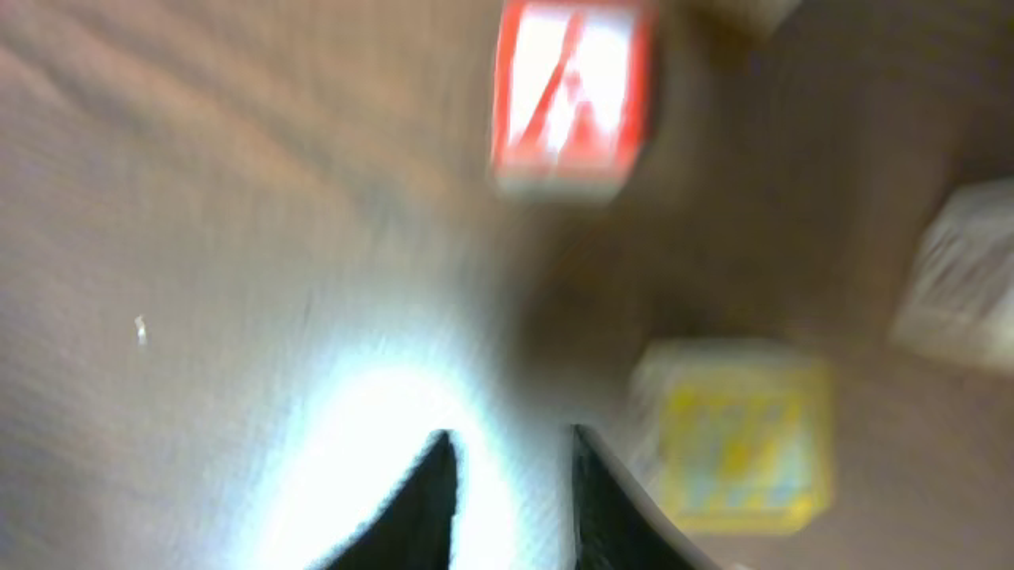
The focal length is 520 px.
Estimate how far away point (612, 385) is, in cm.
13.3
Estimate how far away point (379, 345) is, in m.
0.14
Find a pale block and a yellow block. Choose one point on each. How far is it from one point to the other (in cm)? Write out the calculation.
Pale block: at (959, 276), depth ≈ 11.8 cm
Yellow block: at (737, 436), depth ≈ 10.3 cm
Offset across the image ≈ 6.7 cm
Depth offset = 11.8 - 10.3 = 1.5 cm
Total distance = √(offset across the image² + depth offset²) = √(6.7² + 1.5²) = 6.9 cm
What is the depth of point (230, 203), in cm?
14.0
